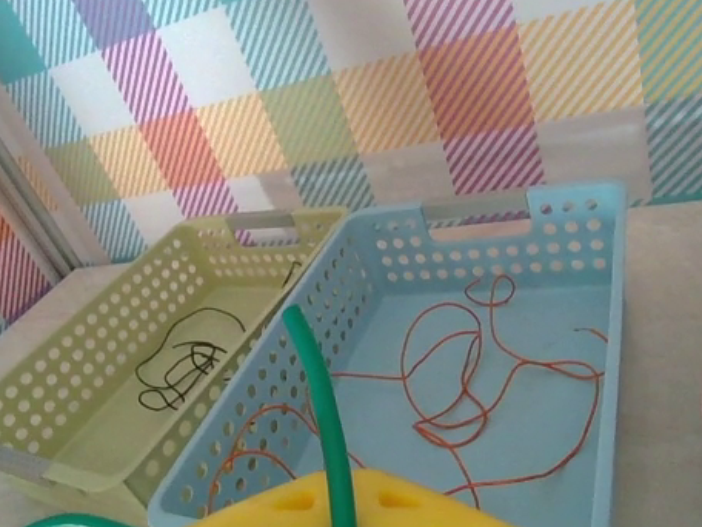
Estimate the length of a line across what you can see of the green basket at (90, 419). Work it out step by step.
Physical span ~ 28.7 cm
Edges: (33, 497), (214, 217)
Apparent span = sqrt((214 - 33)**2 + (497 - 217)**2) = 333 px
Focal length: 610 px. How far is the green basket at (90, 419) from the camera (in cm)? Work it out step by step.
Depth = focal length * physical span / apparent span = 610 * 28.7 / 333 = 52.6 cm
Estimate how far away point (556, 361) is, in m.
0.388
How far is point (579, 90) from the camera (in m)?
0.505
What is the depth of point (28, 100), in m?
0.744
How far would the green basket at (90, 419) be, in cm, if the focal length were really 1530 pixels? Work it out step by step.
Depth = focal length * physical span / apparent span = 1530 * 28.7 / 333 = 131.9 cm
